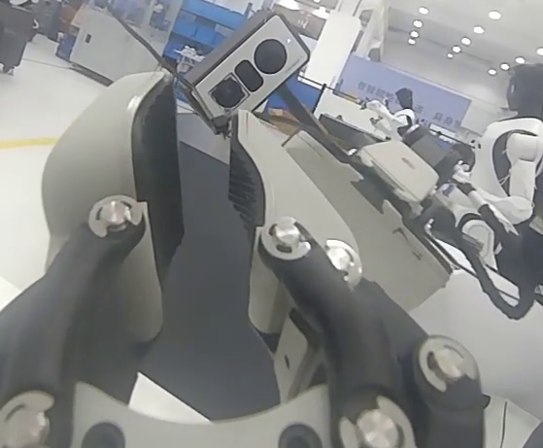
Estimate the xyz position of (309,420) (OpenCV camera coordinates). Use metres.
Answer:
(0.005, 0.026, 0.070)

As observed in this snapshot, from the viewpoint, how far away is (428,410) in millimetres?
74

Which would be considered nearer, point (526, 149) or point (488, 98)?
point (526, 149)

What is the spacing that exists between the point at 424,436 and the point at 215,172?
792 millimetres

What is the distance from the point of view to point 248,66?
0.754ft

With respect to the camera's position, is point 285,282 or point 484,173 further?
point 484,173

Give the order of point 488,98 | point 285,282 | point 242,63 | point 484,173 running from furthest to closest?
1. point 488,98
2. point 484,173
3. point 242,63
4. point 285,282

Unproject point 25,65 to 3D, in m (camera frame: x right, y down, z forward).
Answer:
(-2.686, -1.686, 4.594)

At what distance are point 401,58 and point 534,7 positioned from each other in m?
2.03

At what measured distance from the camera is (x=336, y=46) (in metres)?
6.82

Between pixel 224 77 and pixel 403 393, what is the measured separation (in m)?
0.19

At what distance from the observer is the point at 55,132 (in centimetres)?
326.4

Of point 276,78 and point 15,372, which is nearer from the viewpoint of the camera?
point 15,372

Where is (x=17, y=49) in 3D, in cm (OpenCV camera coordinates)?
(-239.1, -160.9, 391.9)

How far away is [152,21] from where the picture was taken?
540.4 centimetres

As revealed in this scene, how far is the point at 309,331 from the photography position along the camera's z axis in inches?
3.30

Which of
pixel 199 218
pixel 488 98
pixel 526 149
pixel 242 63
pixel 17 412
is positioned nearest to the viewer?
pixel 17 412

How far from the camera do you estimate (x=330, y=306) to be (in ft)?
0.27

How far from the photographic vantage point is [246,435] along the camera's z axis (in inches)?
2.66

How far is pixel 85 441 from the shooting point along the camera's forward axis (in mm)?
64

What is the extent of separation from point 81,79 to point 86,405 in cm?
578.8

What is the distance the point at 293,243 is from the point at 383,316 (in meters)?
0.02

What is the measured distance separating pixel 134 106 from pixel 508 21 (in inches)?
323.54
